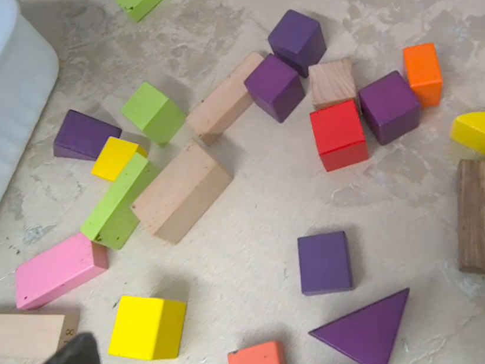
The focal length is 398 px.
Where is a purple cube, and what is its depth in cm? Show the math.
Pixel: (322, 264)
Endpoints: (299, 266), (350, 260)
Span in pixels = √((350 − 299)² + (266 − 260)²) = 51 px
Real span ≈ 3.0 cm
Depth = focal length × real span / span in pixels = 398 × 3.0 / 51 = 23.4 cm
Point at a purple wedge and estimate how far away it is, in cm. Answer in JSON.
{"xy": [366, 329], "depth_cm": 20.3}
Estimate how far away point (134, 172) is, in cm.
27.8
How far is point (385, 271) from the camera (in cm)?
24.0
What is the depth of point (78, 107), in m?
0.36
